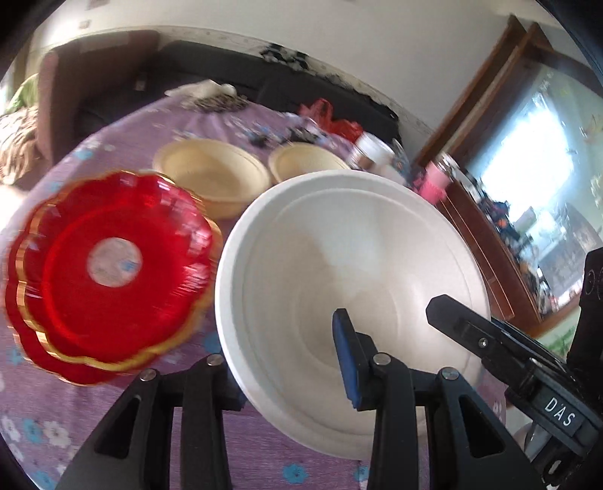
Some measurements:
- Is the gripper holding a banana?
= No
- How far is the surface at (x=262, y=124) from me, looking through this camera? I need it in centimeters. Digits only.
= 50
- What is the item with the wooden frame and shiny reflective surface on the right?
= A mirror
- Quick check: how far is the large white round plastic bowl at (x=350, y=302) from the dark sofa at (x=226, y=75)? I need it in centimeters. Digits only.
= 152
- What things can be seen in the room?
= Bowls, red dishes, a table with a patterned cloth, a sofa, a mirror, a gripper
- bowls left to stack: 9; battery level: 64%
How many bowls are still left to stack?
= 9 bowls
